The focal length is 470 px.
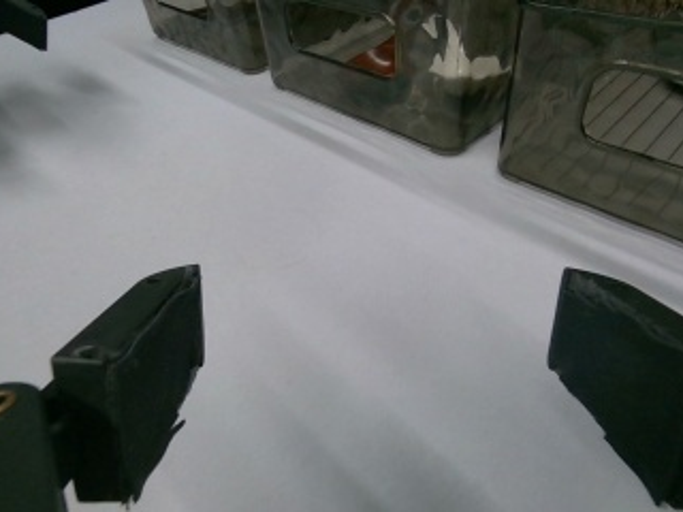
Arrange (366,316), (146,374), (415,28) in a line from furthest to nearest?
(415,28) → (366,316) → (146,374)

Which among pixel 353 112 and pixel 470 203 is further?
pixel 353 112

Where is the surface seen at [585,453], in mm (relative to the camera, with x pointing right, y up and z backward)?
(67, -55, -129)

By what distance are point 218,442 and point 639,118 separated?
0.742 feet

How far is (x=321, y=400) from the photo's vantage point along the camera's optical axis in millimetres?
150

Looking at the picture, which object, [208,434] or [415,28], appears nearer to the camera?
[208,434]

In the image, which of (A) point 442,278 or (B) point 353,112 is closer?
(A) point 442,278

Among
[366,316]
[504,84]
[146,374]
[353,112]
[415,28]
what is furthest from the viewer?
[353,112]

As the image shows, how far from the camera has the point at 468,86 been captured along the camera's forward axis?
21.4 cm

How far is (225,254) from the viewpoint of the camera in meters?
0.20

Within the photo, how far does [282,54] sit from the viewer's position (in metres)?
0.28

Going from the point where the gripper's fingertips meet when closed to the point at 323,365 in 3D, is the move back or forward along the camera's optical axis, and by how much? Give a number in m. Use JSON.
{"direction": "forward", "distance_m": 0.046}

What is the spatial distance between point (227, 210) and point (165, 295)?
0.15m

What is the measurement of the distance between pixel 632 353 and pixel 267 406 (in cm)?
10.8

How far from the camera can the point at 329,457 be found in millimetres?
136

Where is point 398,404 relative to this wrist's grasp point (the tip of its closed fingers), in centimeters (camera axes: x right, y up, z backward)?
(1.2, -4.0, -3.3)

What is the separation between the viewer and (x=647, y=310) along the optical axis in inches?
3.04

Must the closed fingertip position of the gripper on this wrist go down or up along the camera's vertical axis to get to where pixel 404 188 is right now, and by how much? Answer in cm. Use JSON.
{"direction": "up", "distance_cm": 3.8}

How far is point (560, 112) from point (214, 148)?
0.18 metres

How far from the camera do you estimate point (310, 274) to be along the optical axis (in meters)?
0.19

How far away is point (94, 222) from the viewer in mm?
229

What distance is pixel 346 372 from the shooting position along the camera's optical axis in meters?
0.15

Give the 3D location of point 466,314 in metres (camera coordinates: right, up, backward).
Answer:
(0.044, -0.021, -0.166)

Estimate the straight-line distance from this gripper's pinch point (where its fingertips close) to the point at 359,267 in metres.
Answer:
0.07

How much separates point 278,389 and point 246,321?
0.03 meters

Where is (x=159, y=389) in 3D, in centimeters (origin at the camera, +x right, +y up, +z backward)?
(-3.0, -2.2, -7.5)

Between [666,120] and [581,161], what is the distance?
0.212ft
